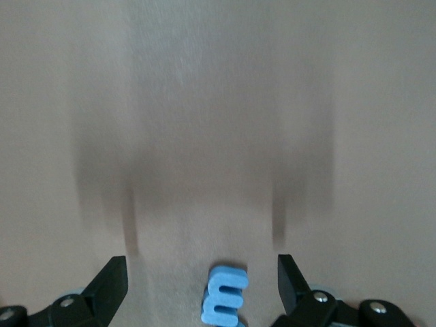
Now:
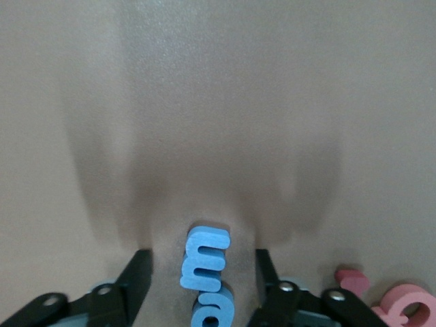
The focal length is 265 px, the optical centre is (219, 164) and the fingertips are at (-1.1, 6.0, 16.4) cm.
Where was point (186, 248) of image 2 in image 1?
[208, 287]
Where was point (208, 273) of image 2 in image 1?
[227, 310]
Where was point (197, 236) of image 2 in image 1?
[218, 277]
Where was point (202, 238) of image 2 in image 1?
[223, 279]
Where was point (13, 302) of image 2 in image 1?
out of view
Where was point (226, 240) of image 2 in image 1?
[245, 280]
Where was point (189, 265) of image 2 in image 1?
[210, 302]
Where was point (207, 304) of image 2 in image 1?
out of view
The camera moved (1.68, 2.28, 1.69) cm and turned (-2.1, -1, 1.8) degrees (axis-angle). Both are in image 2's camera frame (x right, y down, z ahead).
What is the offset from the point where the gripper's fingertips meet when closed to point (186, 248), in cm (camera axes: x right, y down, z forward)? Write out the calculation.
Match in image 1: (208, 287)
Lens distortion: small
Without the rotation = (208, 287) rotated by (2.1, 1, -1.8) degrees = (216, 276)
Parallax in x = 216 - 186 = 30 px
Pixels from centre = 216 - 219 = -3 px
Depth = (focal length * move right - pixels from centre * move ahead) / parallax = (265 * 1.68 - (-3) * 1.69) / 30 = (445.2 - (-5.07)) / 30 = 450.27 / 30 = 15.0 cm
Right of the camera = (x - centre x) * depth / focal length = (186 - 219) * 15.0 / 265 = -1.9 cm
Down from the camera = (y - centre y) * depth / focal length = (248 - 164) * 15.0 / 265 = 4.8 cm
From the fingertips = (right, down, depth) - fingertips = (-1.9, 4.8, 15.0) - (-1.1, 6.0, 16.4) = (-0.8, -1.2, -1.4) cm
Between the fingers? maybe
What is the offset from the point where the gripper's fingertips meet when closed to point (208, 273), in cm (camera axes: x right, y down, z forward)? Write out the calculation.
Match in image 1: (227, 310)
Lens distortion: small
Without the rotation = (227, 310) rotated by (2.1, 1, -1.8) degrees = (236, 297)
Parallax in x = 236 - 208 = 28 px
Pixels from centre = 236 - 219 = 17 px
Depth = (focal length * move right - pixels from centre * move ahead) / parallax = (265 * 1.68 - 17 * 1.69) / 28 = (445.2 - 28.73) / 28 = 416.47 / 28 = 14.9 cm
Right of the camera = (x - centre x) * depth / focal length = (208 - 219) * 14.9 / 265 = -0.6 cm
Down from the camera = (y - centre y) * depth / focal length = (273 - 164) * 14.9 / 265 = 6.1 cm
From the fingertips = (right, down, depth) - fingertips = (-0.6, 6.1, 14.9) - (-1.1, 6.0, 16.4) = (0.5, 0.1, -1.5) cm
Between the fingers? yes
